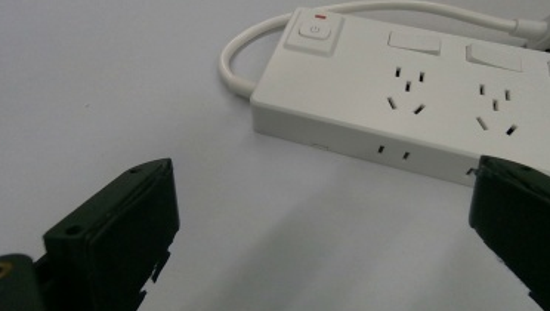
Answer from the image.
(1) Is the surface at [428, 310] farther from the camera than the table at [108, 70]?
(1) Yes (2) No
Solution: (2) No
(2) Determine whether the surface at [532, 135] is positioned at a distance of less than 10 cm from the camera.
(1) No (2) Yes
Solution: (1) No
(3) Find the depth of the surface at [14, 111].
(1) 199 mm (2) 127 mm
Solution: (1) 199 mm
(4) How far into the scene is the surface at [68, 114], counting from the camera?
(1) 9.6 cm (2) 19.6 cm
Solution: (2) 19.6 cm
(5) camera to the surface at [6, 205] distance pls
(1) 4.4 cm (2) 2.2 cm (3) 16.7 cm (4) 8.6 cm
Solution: (3) 16.7 cm
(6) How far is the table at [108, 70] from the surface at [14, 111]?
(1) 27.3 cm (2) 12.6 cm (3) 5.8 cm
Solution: (3) 5.8 cm
